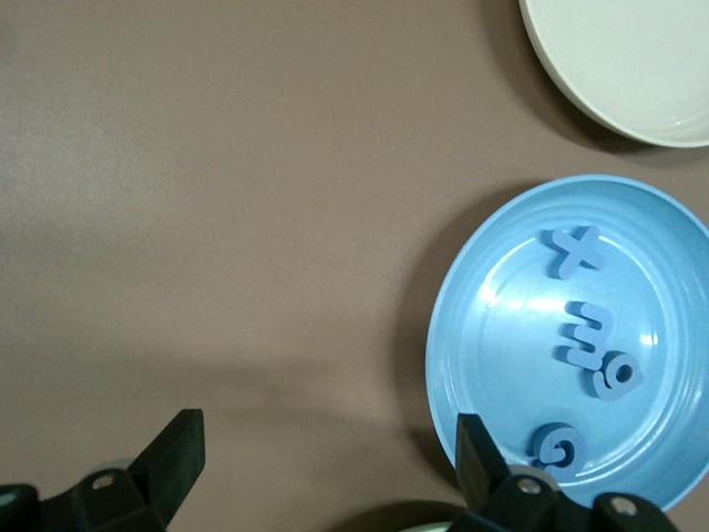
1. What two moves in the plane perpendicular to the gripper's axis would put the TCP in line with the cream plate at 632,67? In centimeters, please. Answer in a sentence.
It's 18 centimetres to the right and 18 centimetres up in the gripper's frame.
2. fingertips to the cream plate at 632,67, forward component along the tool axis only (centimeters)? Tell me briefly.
Still 11 centimetres.
